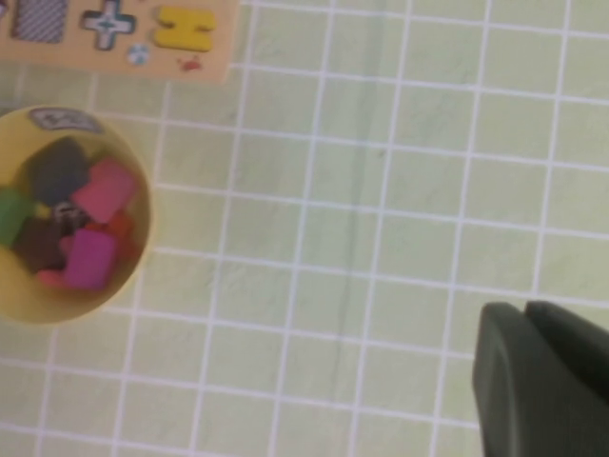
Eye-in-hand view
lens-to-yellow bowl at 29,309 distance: 32.8cm
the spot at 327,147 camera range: 35.7cm
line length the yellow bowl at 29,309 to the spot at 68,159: 9.1cm
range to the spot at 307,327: 35.3cm
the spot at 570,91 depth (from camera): 34.8cm
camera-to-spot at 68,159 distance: 34.8cm
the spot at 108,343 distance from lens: 36.1cm
